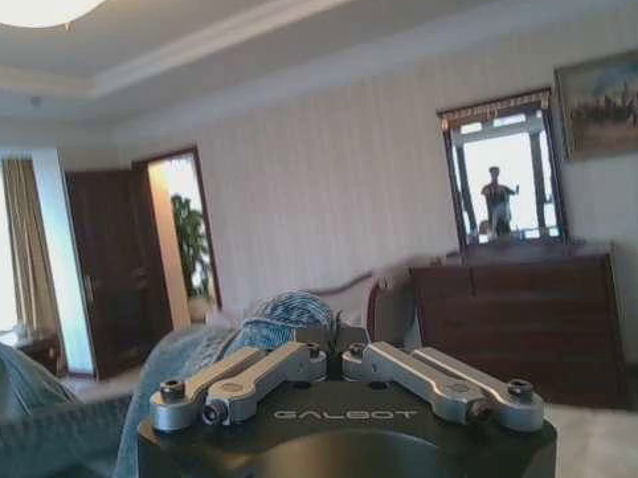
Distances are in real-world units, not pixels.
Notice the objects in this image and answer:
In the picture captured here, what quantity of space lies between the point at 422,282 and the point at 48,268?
3.526 m

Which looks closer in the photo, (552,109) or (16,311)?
(552,109)

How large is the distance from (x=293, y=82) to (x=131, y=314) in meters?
2.765

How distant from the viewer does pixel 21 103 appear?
147.93 inches

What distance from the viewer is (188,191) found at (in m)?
5.029

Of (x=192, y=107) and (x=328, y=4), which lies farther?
(x=192, y=107)

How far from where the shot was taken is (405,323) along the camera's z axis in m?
3.735

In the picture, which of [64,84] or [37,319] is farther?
[37,319]

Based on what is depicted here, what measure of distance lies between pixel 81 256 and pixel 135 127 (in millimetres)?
1444

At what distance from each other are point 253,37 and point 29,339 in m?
2.306

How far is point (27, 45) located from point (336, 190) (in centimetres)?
236.9

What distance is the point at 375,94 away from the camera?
390.2cm

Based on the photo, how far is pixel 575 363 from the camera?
3.017m

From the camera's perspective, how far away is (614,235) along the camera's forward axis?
3266mm

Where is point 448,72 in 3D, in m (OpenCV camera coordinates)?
(0.905, -1.176, 3.614)

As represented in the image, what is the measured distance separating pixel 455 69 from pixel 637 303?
190.9 centimetres

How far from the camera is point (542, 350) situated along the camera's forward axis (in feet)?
10.159

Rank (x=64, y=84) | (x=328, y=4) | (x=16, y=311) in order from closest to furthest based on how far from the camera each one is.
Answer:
(x=328, y=4), (x=64, y=84), (x=16, y=311)

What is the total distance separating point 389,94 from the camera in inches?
151.52

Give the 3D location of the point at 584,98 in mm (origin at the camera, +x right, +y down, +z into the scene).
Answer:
(1650, -877, 3221)

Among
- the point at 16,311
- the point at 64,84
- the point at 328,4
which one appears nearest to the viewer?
the point at 328,4

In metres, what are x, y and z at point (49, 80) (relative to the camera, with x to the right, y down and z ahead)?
(-1.910, -1.127, 3.540)

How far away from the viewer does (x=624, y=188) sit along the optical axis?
10.512 ft
